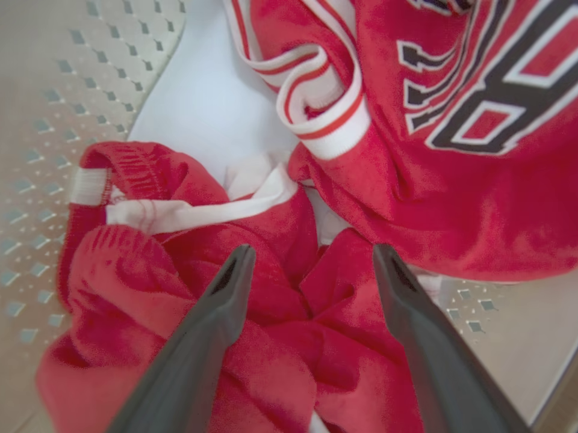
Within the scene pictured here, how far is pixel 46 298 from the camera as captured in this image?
0.14 meters

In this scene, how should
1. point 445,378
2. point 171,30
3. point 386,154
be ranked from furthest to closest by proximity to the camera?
point 171,30, point 386,154, point 445,378

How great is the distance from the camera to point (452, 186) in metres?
0.11

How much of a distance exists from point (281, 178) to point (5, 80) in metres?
0.11

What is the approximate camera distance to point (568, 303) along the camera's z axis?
102mm

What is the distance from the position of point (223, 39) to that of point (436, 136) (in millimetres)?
141

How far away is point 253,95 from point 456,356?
16.9 centimetres

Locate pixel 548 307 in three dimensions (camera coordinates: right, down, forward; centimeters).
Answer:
(10.5, 3.7, 10.8)

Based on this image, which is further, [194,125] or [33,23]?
[194,125]

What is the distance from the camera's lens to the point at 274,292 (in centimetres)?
13.7

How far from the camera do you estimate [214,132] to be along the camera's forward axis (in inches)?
7.25

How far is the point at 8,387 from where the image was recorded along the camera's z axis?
0.10 metres

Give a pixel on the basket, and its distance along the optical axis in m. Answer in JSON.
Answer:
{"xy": [13, 150], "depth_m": 0.118}

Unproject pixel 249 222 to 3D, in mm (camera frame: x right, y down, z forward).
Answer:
(-20, 3, 153)

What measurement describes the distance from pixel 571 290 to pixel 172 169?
0.19m

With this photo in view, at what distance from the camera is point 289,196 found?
160mm

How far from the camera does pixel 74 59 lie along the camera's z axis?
0.13 metres

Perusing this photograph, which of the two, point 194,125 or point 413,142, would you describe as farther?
point 194,125
